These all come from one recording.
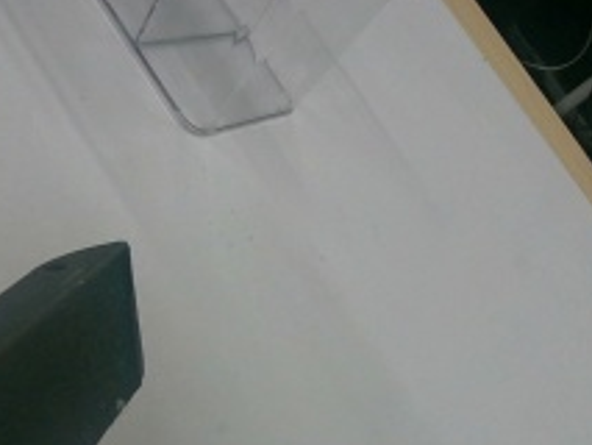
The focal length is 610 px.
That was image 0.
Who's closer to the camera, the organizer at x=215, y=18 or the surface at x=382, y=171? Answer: organizer at x=215, y=18
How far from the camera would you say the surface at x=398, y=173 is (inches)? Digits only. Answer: 11.2
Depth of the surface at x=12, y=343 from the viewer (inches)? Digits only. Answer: 2.6
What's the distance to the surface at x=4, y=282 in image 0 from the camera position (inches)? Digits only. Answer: 6.7
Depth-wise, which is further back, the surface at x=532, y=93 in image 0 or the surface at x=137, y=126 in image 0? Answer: surface at x=532, y=93 in image 0
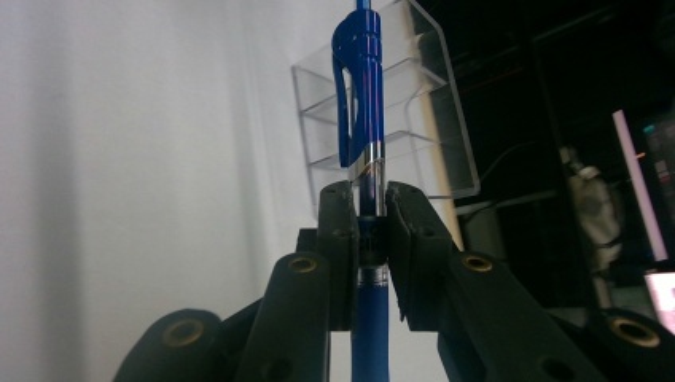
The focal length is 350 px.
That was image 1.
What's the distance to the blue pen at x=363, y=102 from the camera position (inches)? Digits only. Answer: 3.5
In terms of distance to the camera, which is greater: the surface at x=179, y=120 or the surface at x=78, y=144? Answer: surface at x=179, y=120
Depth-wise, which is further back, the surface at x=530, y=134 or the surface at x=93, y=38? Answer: surface at x=530, y=134
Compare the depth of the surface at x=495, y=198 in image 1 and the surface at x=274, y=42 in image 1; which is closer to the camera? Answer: surface at x=274, y=42 in image 1
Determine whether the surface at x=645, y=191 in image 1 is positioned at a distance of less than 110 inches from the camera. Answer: Yep.
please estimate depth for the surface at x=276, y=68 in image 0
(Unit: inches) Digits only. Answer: 8.6
